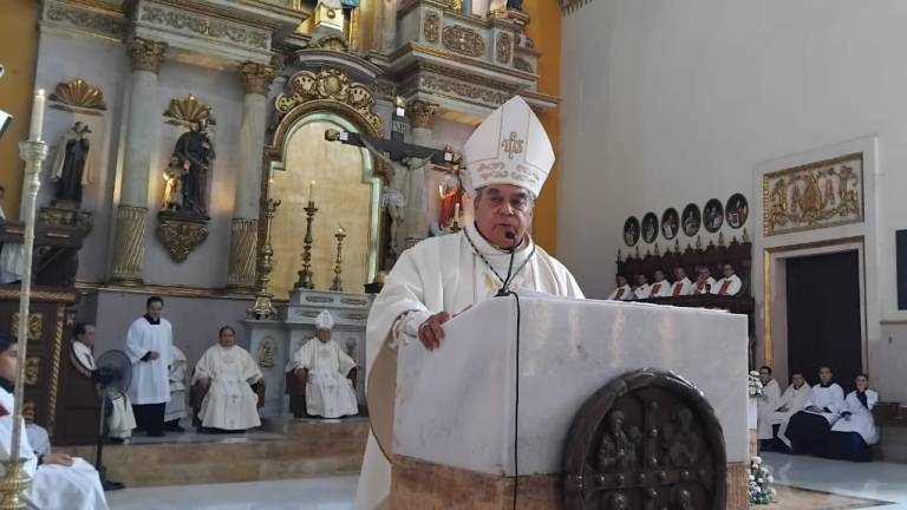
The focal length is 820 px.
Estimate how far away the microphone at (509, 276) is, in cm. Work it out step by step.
Opposite edges: (513, 232), (503, 295)
Real span across the line of sight ≈ 20.6 cm
Span in pixels = √((513 - 503)² + (295 - 232)²) = 64 px
Depth = focal length · real span / span in pixels = 820 · 20.6 / 64 = 263.9 cm
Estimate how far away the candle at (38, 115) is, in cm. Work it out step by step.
Opposite edges: (40, 88), (34, 141)
Real span across the line of sight ≈ 20.3 cm
Span in pixels = √((40 - 34)² + (141 - 88)²) = 53 px
Depth = focal length · real span / span in pixels = 820 · 20.3 / 53 = 314.1 cm
